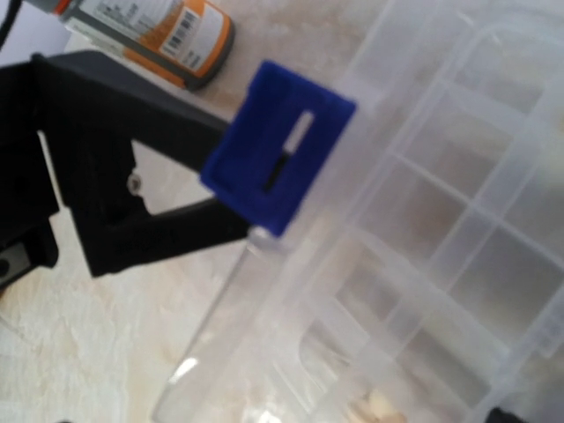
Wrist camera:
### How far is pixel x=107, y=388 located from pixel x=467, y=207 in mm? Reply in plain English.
The 3D distance between pixel x=107, y=388 and pixel x=467, y=207 comes to 217 mm.

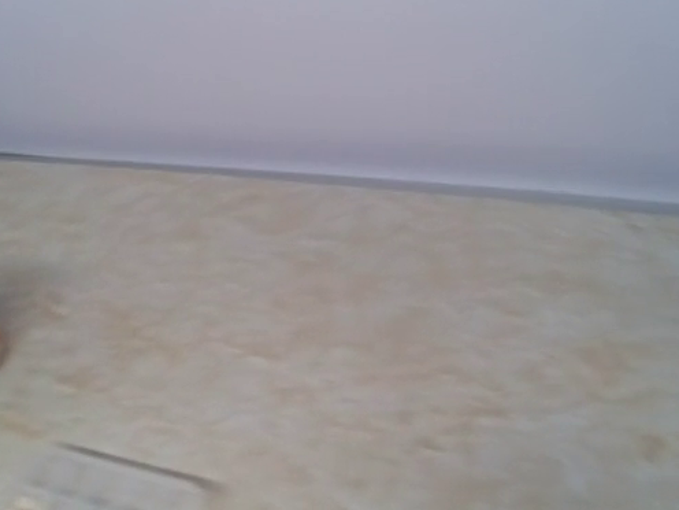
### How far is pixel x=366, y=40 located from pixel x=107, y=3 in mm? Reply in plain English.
The 3D distance between pixel x=366, y=40 and pixel x=107, y=3 comes to 271 mm.

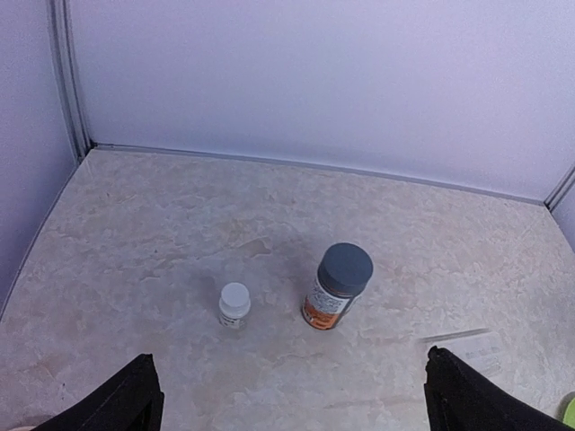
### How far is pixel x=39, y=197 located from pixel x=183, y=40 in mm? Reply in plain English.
The 3D distance between pixel x=39, y=197 and pixel x=183, y=40 comes to 354 mm.

